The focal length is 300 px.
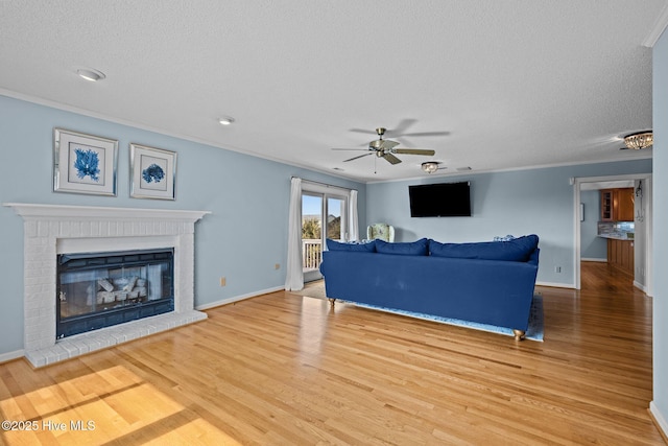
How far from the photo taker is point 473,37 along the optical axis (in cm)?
180

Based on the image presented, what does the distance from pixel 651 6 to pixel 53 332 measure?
489cm

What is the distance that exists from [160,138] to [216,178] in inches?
33.6

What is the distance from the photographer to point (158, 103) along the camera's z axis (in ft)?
9.35

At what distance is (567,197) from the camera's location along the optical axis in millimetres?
5520

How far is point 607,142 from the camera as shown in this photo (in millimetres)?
4113

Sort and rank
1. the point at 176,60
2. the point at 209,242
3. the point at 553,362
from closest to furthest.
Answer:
the point at 176,60 → the point at 553,362 → the point at 209,242

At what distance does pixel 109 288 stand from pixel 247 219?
1951 mm

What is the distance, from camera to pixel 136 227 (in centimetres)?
334

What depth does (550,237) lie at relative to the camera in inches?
223

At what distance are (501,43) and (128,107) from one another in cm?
321

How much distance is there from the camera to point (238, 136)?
3893 mm

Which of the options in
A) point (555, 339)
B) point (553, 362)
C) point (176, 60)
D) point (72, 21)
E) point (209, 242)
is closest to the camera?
point (72, 21)

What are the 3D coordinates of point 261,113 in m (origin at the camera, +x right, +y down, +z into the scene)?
(-0.75, -1.13, 3.08)

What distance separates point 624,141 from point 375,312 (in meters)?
3.99

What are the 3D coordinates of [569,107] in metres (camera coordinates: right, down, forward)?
(2.26, -1.11, 2.88)

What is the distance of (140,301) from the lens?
349cm

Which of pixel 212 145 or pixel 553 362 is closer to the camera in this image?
pixel 553 362

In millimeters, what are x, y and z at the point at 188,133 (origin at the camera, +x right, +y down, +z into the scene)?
(-1823, -1124, 3754)

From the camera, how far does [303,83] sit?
95.0 inches

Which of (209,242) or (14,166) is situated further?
(209,242)

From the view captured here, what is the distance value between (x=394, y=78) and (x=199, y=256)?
3241 millimetres

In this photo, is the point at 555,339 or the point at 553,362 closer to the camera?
the point at 553,362
